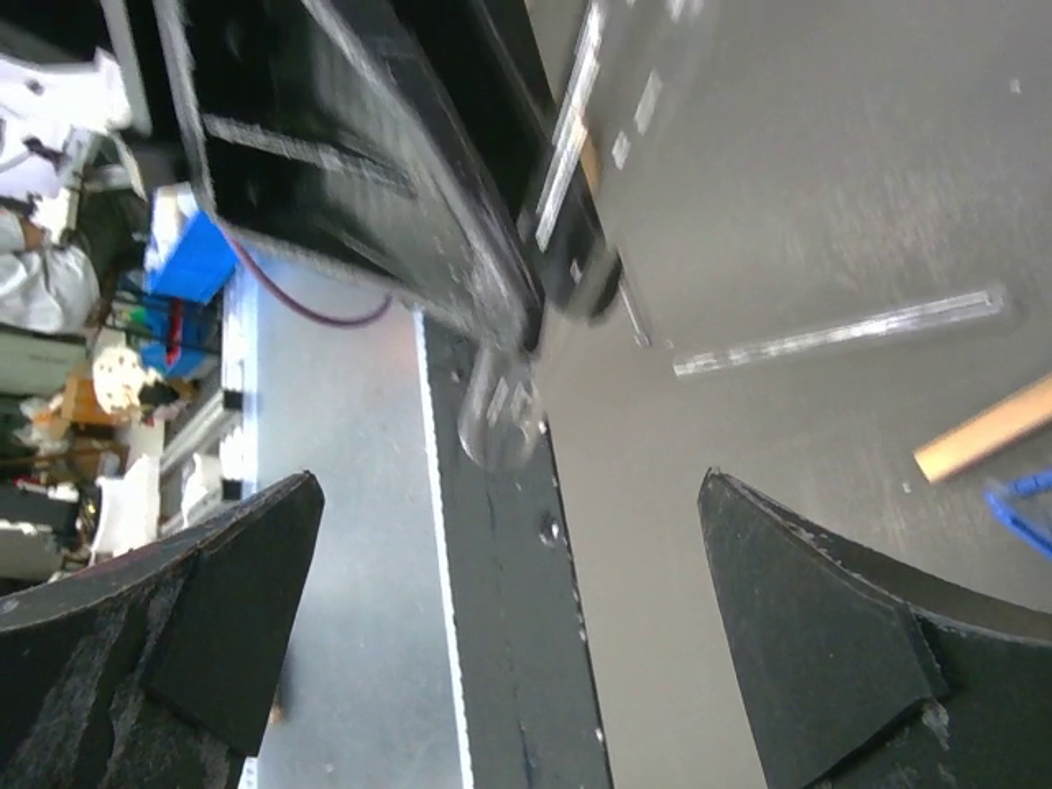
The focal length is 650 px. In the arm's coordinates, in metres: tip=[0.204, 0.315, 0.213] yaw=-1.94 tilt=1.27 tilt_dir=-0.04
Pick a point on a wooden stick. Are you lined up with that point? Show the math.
Wooden stick: pixel (1024, 411)
Spot straight below the gripper: (832, 527)
Error right in the image ≈ 0.078 m
Error up in the image ≈ 0.038 m
Image right, in the arm's axes = (cos(yaw), sin(yaw)) = (cos(-1.94), sin(-1.94)) = (-0.361, -0.933)
Image up, in the arm's axes = (-sin(yaw), cos(yaw)) = (0.933, -0.361)
Move = error right × image right + error up × image up = 0.078 × (-0.361, -0.933) + 0.038 × (0.933, -0.361) = (0.007, -0.086) m
Target = tip + move = (0.204, 0.315) + (0.007, -0.086) = (0.211, 0.229) m
Length of the move = √(0.007² + (-0.086)²) = 0.086 m
Lined up (within 0.02 m)? 0.086 ≥ 0.02, so no
